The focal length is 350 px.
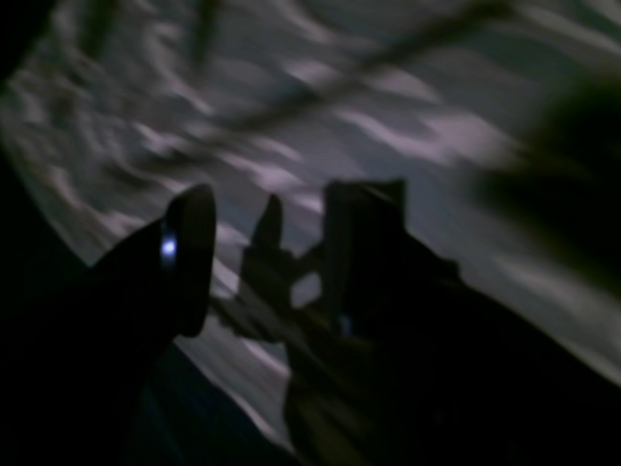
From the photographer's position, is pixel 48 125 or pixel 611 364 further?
pixel 48 125

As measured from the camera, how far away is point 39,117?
30.8 cm

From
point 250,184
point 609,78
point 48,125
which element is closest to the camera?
point 609,78

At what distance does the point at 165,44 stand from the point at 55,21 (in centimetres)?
15.7

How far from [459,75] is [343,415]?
16.8 centimetres

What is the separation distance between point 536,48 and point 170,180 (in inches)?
8.11

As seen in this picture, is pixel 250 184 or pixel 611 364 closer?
pixel 611 364

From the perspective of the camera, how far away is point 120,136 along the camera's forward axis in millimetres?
256

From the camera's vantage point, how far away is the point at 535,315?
0.147m

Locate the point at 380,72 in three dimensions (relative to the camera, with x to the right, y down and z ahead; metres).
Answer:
(0.032, -0.074, 0.168)

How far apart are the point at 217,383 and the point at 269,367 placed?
0.045 metres

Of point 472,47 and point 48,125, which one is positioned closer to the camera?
point 472,47

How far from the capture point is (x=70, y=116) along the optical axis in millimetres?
286

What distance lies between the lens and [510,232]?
150mm

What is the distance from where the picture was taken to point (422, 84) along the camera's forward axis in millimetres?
160

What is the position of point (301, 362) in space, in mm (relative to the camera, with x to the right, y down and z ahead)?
(-5, 71, 192)

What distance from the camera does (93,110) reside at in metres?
0.270

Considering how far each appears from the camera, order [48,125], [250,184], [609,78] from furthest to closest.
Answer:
[48,125]
[250,184]
[609,78]

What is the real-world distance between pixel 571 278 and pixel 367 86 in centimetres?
11.6

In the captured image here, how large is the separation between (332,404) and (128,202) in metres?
0.199

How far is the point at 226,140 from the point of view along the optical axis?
0.209 m

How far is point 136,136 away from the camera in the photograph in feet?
0.810

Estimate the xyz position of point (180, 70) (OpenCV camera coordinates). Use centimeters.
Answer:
(-8.5, -10.6, 22.4)
